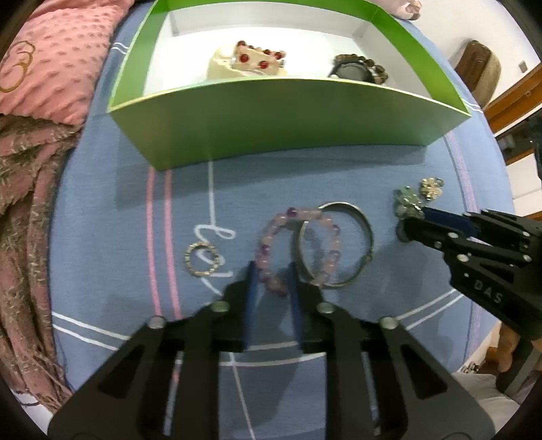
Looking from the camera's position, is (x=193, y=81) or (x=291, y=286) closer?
(x=291, y=286)

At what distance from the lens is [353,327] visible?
67 millimetres

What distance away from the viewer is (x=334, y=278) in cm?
13.5

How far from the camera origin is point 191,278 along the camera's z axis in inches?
4.78

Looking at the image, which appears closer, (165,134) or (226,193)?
(165,134)

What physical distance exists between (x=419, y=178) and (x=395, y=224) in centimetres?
6.4

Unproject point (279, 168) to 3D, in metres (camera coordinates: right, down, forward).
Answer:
(0.006, -0.034, 0.145)

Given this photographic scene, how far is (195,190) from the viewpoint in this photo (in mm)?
133

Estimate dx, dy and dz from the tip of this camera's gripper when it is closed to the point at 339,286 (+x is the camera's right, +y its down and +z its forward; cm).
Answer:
(4.8, 1.5, 0.4)

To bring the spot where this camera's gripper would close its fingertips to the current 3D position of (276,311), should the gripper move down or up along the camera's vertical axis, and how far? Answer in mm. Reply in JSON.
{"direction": "down", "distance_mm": 27}

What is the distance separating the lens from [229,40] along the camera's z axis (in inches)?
6.56

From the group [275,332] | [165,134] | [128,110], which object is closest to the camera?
[128,110]

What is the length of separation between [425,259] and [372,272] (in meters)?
0.067

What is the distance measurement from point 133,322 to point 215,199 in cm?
10.7

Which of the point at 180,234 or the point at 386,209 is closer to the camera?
the point at 180,234

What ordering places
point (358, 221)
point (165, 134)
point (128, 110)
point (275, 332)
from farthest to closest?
point (358, 221) → point (275, 332) → point (165, 134) → point (128, 110)

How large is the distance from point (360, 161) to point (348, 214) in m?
0.049

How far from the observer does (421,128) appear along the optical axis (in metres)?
0.135

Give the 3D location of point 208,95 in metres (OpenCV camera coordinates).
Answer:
(-0.027, -0.052, 0.076)

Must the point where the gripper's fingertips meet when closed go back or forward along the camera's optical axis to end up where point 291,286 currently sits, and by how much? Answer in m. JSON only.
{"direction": "back", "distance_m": 0.025}

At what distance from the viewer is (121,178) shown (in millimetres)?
125

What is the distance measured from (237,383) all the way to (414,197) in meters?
0.207

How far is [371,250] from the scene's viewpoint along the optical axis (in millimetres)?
142

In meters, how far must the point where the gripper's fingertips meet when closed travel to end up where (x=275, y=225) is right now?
0.028

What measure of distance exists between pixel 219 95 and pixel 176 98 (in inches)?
0.72

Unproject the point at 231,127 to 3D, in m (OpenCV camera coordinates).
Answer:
(-0.021, -0.048, 0.105)

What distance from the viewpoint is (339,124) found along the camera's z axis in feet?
0.398
